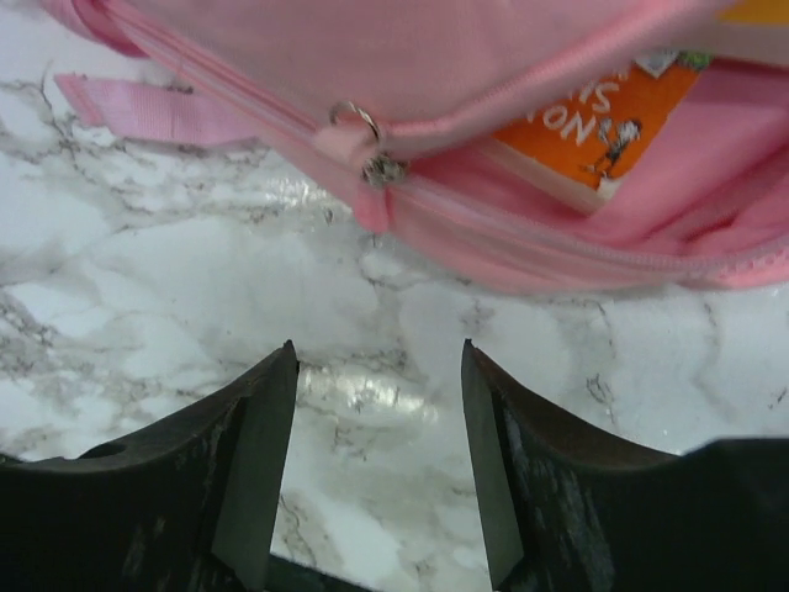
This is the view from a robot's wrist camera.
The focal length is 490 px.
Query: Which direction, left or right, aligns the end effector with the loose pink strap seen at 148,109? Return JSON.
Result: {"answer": "left"}
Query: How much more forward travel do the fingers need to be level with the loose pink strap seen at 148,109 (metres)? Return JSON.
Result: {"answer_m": 0.156}
